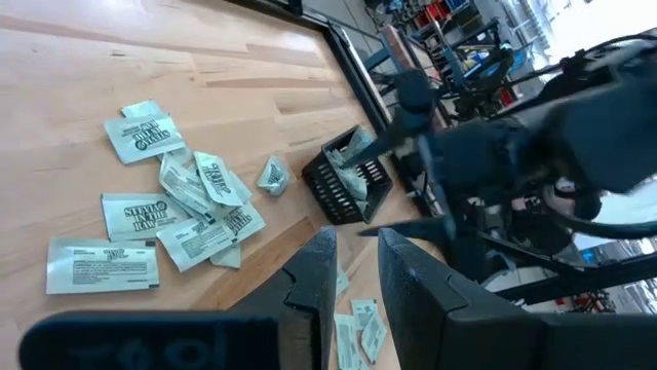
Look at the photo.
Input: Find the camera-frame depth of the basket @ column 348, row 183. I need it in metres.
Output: The depth is 0.437 metres.
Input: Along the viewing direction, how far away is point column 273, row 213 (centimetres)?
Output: Somewhere near 36.5 centimetres.
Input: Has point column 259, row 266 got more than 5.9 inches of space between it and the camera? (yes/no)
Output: yes
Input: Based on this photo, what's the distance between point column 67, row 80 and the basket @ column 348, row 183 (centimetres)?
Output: Close to 30.1 centimetres.
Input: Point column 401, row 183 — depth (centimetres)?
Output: It's roughly 73.9 centimetres from the lens.
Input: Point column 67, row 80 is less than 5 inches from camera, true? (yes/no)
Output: no
